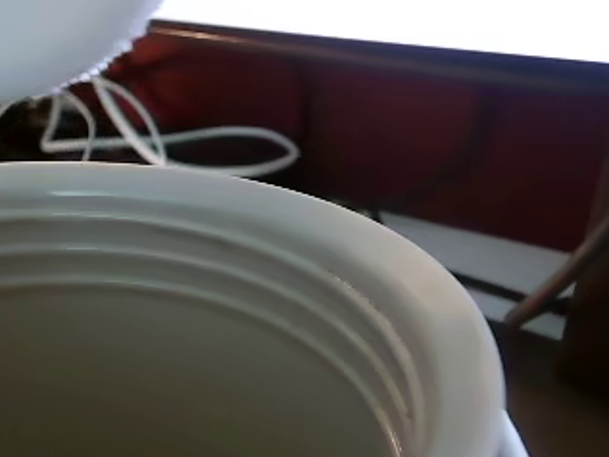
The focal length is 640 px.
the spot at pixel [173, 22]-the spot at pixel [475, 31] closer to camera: The spot at pixel [475, 31]
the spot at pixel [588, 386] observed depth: 0.34 m
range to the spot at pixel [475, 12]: 0.27 m
